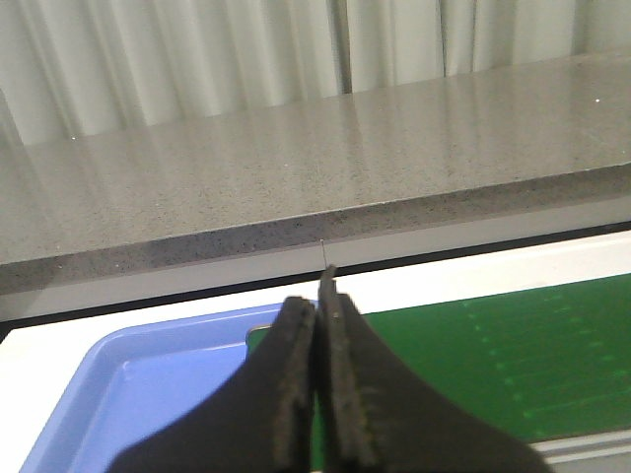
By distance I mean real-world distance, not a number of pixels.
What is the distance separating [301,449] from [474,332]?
352 millimetres

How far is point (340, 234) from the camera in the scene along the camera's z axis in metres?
0.596

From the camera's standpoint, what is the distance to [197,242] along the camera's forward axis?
23.31 inches

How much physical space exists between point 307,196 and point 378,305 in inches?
6.75

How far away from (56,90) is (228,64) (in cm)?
41.4

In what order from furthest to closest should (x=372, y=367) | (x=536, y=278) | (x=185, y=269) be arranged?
(x=185, y=269), (x=536, y=278), (x=372, y=367)

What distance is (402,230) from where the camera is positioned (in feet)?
1.957

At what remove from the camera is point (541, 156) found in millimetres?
617

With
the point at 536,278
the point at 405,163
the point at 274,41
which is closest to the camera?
the point at 536,278

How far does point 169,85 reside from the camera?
116.6cm

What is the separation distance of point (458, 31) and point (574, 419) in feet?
3.208

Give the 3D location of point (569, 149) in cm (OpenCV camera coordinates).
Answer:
(32.2, -8.3, 62.1)

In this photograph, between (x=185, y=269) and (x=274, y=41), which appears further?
(x=274, y=41)

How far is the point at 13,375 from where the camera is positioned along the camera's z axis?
54.7cm

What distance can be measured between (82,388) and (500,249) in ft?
1.636

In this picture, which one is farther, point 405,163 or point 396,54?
point 396,54

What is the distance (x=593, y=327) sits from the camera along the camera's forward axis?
1.232 feet

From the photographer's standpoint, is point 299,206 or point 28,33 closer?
point 299,206

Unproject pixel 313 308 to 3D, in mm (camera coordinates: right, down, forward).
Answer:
(-1, 23, 115)

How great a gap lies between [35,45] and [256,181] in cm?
76.4

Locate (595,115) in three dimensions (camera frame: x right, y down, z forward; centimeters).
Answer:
(40.9, -14.5, 71.7)

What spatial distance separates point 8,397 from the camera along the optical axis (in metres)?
0.515

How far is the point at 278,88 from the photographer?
1143 millimetres
